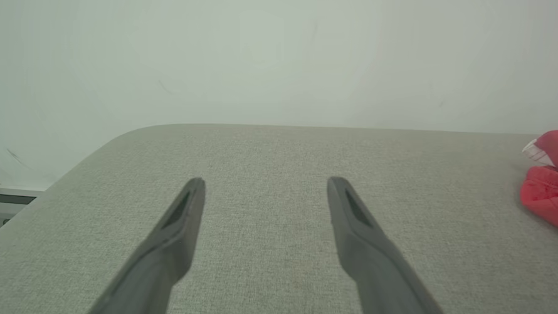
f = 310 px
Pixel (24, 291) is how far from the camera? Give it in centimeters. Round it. It's roughly 22 cm from the lens.
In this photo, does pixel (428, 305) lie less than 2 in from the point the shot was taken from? No
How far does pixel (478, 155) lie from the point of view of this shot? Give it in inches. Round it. Around 16 in.
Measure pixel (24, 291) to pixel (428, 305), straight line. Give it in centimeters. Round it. 29 cm or so.
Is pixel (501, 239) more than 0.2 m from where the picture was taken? Yes
